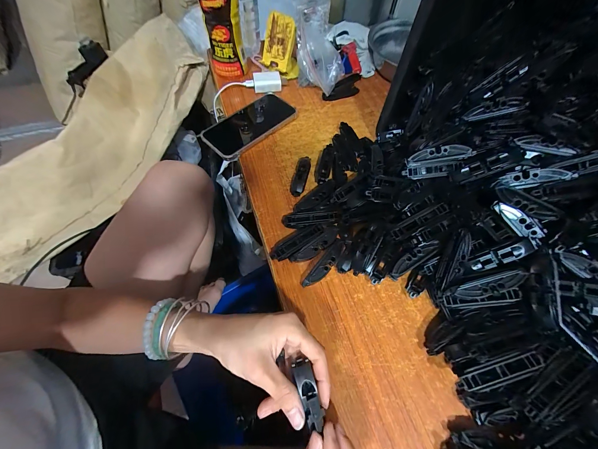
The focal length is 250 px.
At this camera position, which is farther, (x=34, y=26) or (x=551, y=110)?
(x=34, y=26)

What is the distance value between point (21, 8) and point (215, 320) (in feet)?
5.067

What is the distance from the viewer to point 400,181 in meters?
0.342

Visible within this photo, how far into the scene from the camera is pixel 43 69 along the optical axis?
106.3cm

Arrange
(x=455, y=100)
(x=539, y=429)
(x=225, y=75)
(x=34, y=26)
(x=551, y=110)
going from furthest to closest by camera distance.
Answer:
1. (x=34, y=26)
2. (x=225, y=75)
3. (x=455, y=100)
4. (x=551, y=110)
5. (x=539, y=429)

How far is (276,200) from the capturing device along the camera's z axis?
392 millimetres

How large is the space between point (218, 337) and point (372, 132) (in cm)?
41.8

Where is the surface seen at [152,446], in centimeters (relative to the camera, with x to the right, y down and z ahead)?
(-19.9, 30.3, 34.6)

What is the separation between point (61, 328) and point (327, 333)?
0.921 feet

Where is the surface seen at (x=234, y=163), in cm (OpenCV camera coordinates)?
(-18.5, -17.5, 73.0)

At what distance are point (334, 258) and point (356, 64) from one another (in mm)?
442

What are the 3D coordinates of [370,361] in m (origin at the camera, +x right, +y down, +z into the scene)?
(0.081, 0.154, 0.286)

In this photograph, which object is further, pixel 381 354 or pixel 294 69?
pixel 294 69

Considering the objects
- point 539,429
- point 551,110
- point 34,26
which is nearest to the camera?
point 539,429

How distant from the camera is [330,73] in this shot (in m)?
0.476

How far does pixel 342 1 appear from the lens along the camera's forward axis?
4.358 ft

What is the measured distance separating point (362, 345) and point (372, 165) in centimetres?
25.7

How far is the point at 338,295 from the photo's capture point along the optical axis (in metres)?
0.322

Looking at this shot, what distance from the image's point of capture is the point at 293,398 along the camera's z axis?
20.4 cm

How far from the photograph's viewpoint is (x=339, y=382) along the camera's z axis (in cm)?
27.6

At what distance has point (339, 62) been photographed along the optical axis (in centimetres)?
48.0

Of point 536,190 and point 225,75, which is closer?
point 536,190

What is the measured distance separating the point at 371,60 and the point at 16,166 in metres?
0.851
